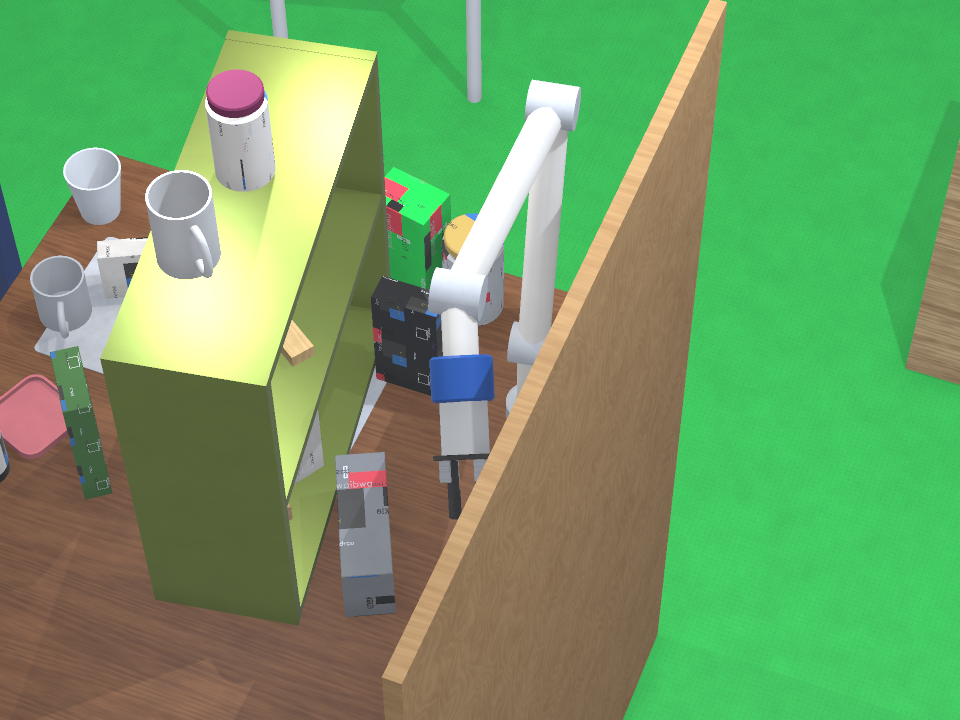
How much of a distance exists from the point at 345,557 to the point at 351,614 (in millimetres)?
92

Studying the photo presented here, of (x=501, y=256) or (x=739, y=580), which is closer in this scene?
(x=501, y=256)

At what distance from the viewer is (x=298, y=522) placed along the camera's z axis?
2887 mm

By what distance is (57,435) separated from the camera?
2979mm

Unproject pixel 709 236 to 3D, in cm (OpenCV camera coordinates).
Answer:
(43.2, -23.3, 428.5)

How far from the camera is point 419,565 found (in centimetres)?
286.7

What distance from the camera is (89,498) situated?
115.35 inches

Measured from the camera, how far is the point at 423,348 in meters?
2.948

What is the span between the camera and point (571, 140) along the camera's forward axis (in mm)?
4436

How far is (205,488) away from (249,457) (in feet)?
0.324

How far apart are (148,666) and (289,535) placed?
27.2 centimetres

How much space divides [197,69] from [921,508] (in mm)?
1696

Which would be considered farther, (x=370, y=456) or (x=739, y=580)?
(x=739, y=580)

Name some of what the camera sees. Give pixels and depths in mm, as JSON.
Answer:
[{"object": "tray", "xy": [32, 417], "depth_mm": 3007}, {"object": "mug", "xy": [61, 294], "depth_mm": 3130}]

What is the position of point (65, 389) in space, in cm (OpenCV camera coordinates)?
(-51.0, 3.6, 279.9)

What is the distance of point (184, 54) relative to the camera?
4.585m

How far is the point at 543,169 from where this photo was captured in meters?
2.701
